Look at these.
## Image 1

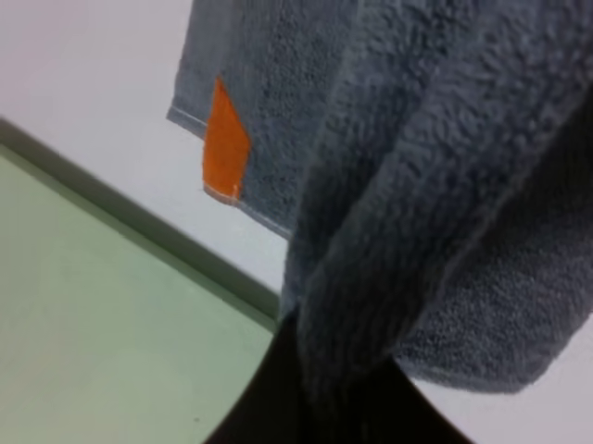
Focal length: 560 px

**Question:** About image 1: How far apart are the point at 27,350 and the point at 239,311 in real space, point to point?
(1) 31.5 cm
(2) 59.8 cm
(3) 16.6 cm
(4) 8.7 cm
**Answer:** 3

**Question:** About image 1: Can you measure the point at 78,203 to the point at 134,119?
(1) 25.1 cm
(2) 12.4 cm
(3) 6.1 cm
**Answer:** 3

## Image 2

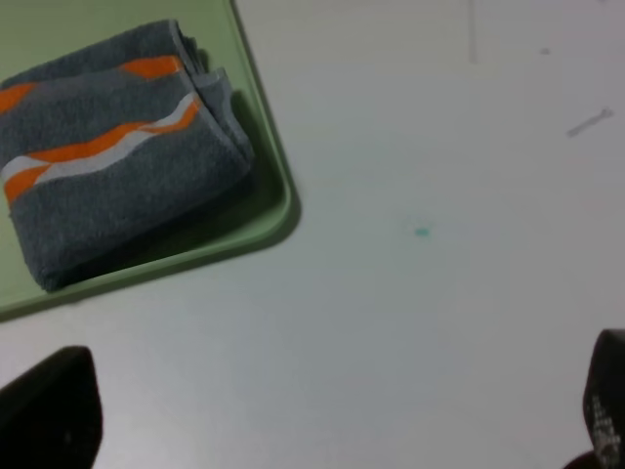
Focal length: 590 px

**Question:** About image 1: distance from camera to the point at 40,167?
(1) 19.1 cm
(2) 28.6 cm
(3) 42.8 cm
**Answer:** 2

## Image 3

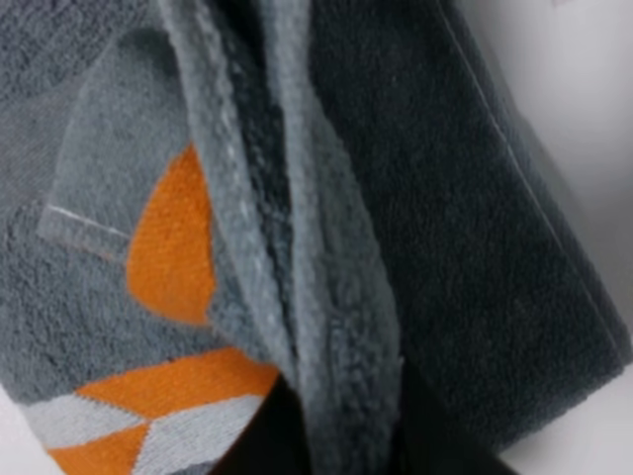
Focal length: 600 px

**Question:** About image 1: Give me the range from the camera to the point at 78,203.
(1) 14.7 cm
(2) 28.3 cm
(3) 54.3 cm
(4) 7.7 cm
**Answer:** 2

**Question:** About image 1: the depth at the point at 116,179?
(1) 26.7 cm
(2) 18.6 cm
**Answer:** 1

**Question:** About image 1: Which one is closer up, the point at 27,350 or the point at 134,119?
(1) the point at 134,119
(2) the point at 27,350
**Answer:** 1

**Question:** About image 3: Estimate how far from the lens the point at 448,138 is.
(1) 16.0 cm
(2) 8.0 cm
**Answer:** 1

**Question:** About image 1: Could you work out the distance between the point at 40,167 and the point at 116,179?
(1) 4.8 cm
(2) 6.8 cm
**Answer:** 1

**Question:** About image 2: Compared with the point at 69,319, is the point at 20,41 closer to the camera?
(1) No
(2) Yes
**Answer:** 1

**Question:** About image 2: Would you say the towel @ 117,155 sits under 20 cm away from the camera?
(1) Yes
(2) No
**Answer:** 2

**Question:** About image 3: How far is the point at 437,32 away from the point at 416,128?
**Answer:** 2.5 cm

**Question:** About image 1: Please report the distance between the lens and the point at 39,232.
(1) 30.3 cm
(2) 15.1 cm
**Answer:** 1

